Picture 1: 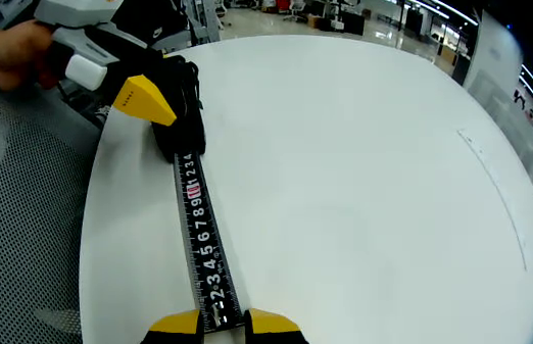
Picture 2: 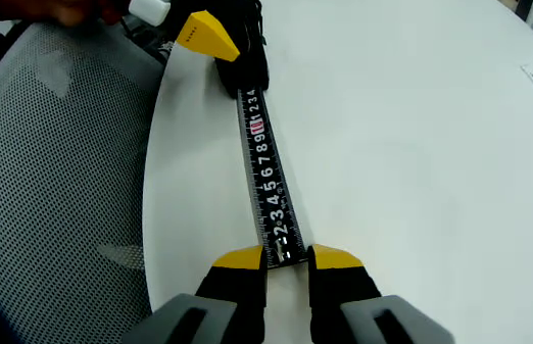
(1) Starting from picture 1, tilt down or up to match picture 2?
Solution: down
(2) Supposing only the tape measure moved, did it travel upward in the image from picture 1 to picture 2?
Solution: yes
